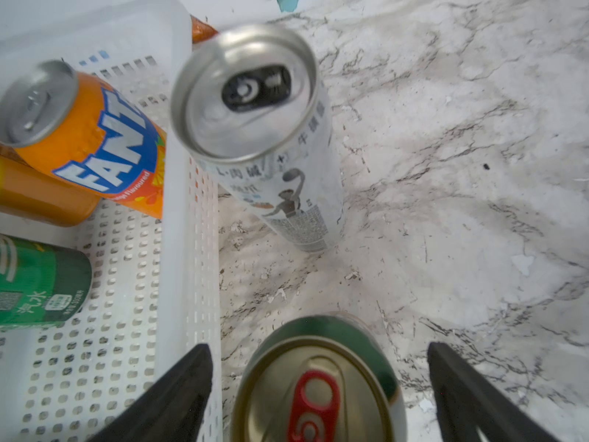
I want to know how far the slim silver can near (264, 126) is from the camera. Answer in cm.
About 8.2 centimetres from the camera.
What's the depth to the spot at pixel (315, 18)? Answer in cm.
29.3 centimetres, roughly.
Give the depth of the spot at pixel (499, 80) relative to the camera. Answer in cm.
The depth is 21.6 centimetres.
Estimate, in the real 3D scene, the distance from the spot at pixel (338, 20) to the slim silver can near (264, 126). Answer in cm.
28.3 centimetres
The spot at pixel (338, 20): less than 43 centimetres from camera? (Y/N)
Y
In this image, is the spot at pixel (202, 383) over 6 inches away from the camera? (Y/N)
N
